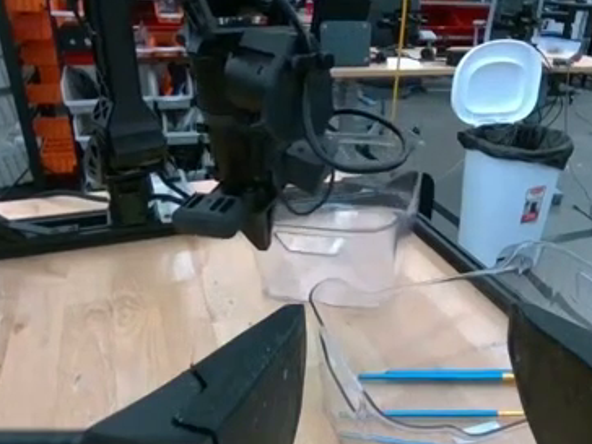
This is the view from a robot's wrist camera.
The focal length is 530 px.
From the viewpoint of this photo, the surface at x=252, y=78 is 38.4 cm away.
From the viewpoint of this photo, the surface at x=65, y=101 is 252.6 cm away.
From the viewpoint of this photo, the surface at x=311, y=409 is 44.7 cm away.
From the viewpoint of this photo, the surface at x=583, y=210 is 278.3 cm away.
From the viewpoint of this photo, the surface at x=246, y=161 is 46.6 cm away.
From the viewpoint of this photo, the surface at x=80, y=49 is 254.5 cm away.
